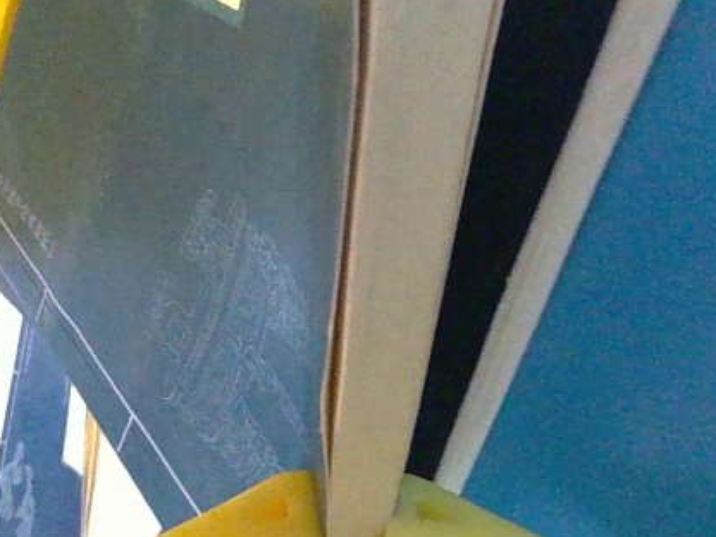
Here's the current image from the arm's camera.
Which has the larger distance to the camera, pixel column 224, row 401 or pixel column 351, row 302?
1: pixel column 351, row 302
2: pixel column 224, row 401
2
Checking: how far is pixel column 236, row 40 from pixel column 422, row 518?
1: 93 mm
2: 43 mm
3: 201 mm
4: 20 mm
1
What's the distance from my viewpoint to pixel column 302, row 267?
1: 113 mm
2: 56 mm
1
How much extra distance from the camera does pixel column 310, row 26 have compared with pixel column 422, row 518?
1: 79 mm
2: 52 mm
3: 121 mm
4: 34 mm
4
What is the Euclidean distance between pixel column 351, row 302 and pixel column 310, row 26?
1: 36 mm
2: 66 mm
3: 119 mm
2
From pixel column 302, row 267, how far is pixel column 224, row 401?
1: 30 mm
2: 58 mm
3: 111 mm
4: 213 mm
1
